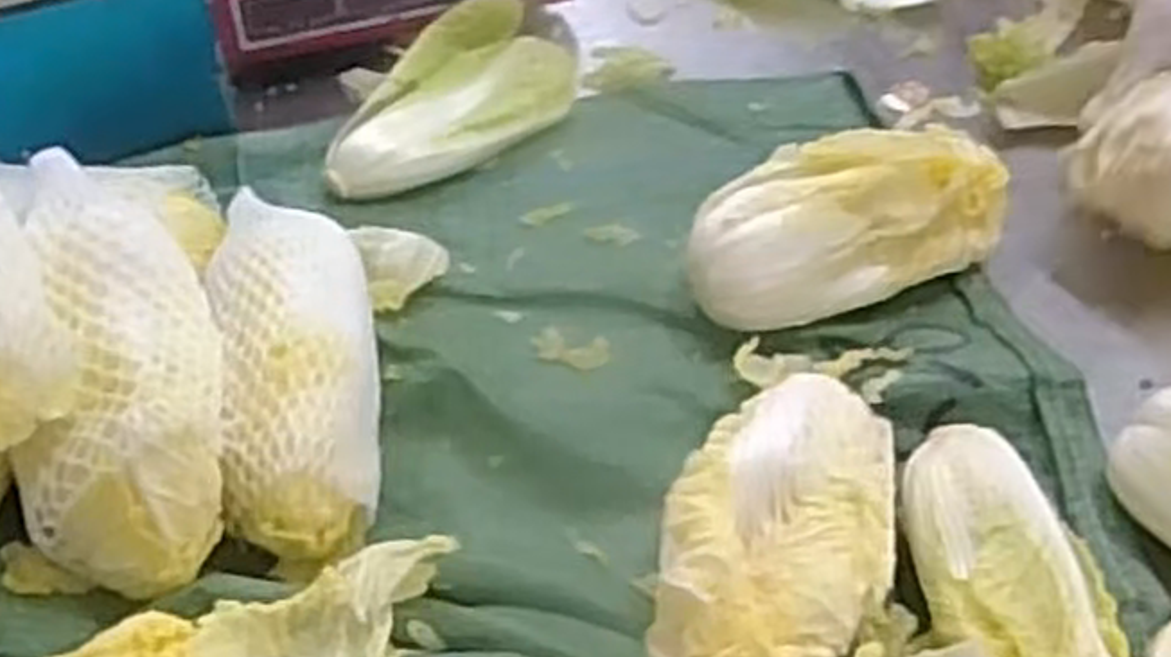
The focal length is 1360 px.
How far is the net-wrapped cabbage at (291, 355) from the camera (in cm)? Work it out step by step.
Edge pixels: (281, 207), (315, 568)
True size ≈ 20.7 cm
Apparent size = √((315 − 281)² + (568 − 207)²) = 363 px
Depth = focal length × true size ÷ apparent size = 1360 × 20.7 ÷ 363 = 77.6 cm
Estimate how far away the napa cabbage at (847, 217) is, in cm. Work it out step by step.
Edge pixels: (687, 268), (1008, 171)
True size ≈ 21.0 cm
Apparent size = √((1008 − 687)² + (268 − 171)²) = 335 px
Depth = focal length × true size ÷ apparent size = 1360 × 21.0 ÷ 335 = 85.3 cm
